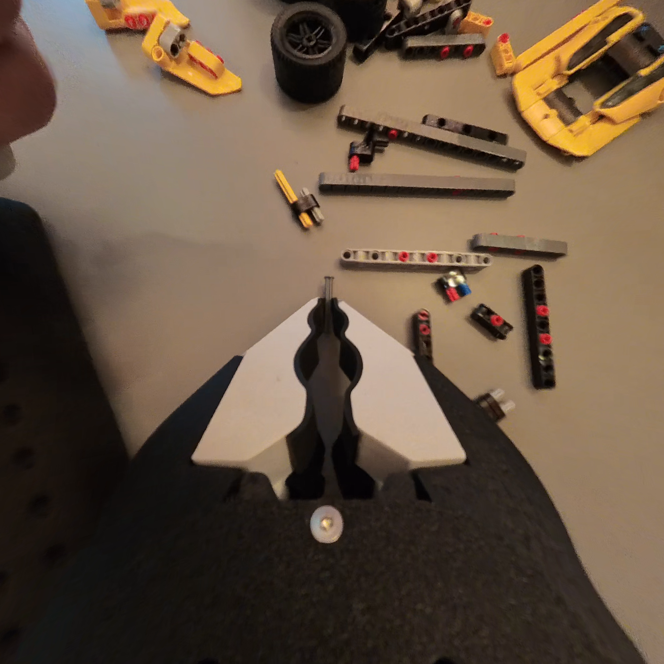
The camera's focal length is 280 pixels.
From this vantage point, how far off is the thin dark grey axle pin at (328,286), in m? 0.155 m
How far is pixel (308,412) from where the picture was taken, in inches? 3.0 in
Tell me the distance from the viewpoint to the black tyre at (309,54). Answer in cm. 16.2 cm
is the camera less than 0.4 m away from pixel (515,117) yes
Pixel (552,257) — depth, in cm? 17.0 cm
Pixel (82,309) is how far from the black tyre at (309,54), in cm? 19.4 cm
